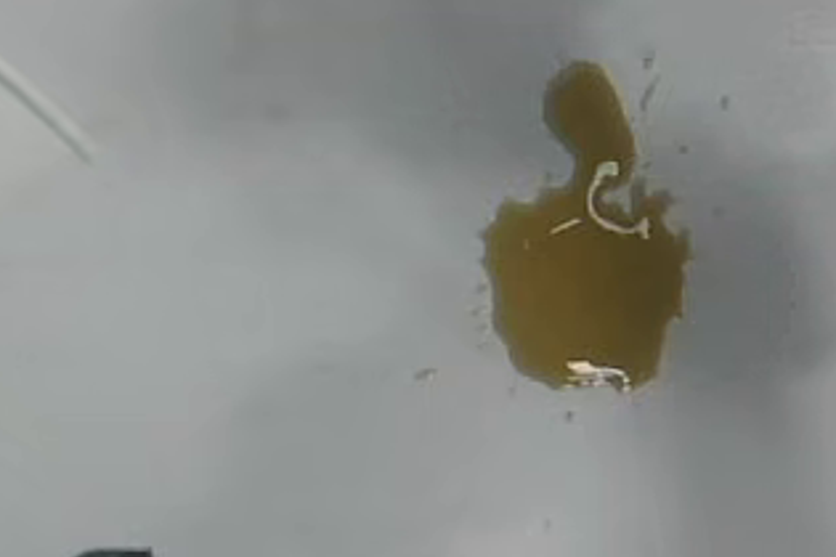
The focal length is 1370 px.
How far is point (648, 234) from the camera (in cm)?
36.2
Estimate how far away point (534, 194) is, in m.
0.34
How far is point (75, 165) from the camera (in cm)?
28.9
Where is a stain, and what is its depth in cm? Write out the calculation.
Position in the image: (585, 263)
Endpoints: (580, 387), (593, 63)
Size in pixels = √((593 − 580)² + (387 − 63)²) = 324 px
True size ≈ 8.4 cm
Distance = focal length × true size ÷ size in pixels = 1370 × 8.4 ÷ 324 = 35.5 cm
